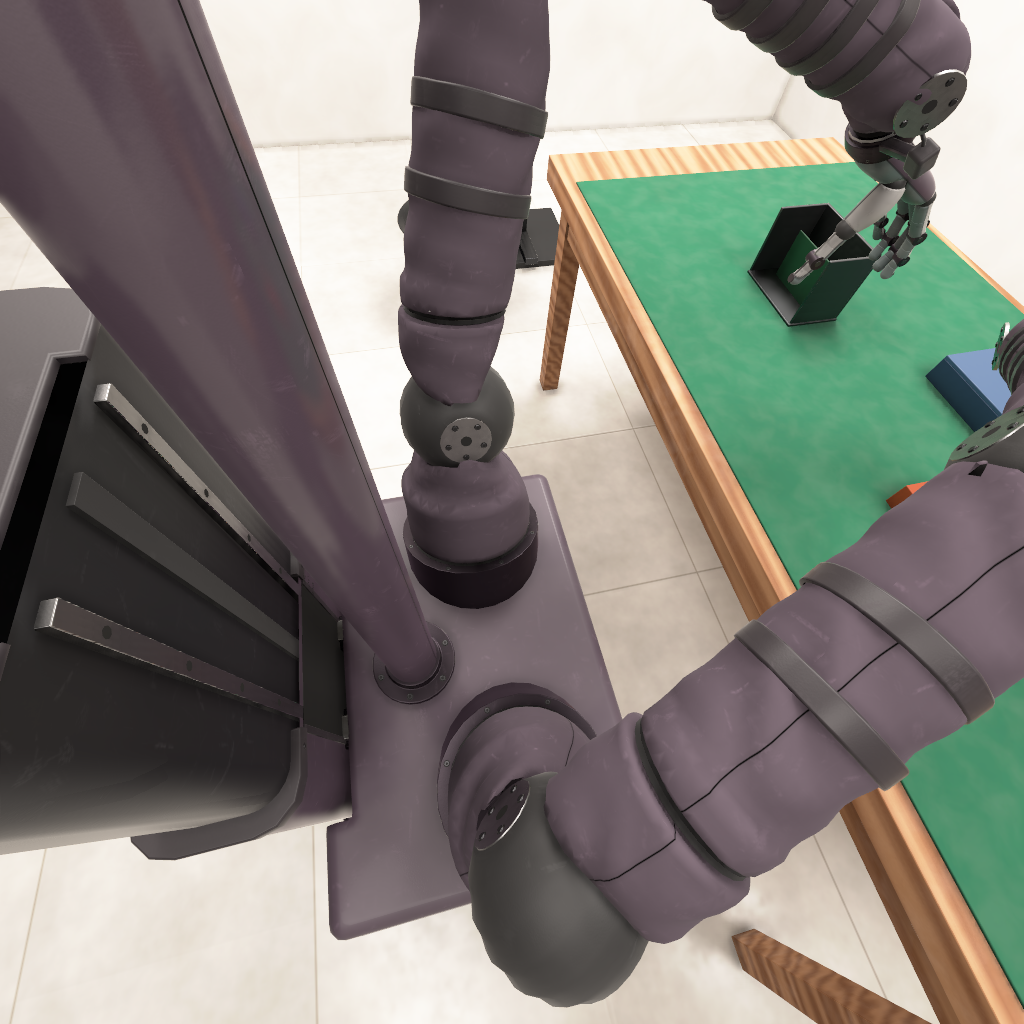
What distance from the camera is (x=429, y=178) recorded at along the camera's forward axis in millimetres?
333

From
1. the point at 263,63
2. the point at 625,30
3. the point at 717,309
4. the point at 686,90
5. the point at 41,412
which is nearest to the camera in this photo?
the point at 41,412

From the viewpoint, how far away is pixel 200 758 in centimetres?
24.6

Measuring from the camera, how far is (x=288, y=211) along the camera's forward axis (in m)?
2.433

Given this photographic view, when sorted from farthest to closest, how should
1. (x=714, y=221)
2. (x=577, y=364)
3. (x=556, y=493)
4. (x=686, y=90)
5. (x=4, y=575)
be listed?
(x=686, y=90) → (x=577, y=364) → (x=556, y=493) → (x=714, y=221) → (x=4, y=575)

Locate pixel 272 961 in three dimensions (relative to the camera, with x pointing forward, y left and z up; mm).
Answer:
(1037, 519, -973)

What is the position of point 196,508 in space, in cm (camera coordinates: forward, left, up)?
(28.5, 18.7, 0.2)

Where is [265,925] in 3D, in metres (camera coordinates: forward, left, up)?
(1.066, 0.549, -0.920)

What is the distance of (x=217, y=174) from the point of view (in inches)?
3.91

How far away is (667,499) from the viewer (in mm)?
1673

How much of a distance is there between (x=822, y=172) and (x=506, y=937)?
173.3 cm

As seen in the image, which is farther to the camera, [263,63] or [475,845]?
[263,63]

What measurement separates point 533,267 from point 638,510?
137.5 centimetres

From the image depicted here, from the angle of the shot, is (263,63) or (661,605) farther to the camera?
(263,63)

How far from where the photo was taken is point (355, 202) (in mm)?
2501

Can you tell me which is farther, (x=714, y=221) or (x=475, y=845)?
(x=714, y=221)

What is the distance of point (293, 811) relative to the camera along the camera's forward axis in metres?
0.354

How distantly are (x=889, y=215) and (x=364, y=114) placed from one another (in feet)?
9.128

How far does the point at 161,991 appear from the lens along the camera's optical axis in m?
1.006

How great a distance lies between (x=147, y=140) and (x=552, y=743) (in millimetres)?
406

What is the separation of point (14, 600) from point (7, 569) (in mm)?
17

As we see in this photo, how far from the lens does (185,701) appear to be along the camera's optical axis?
240mm

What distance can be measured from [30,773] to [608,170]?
1.508m
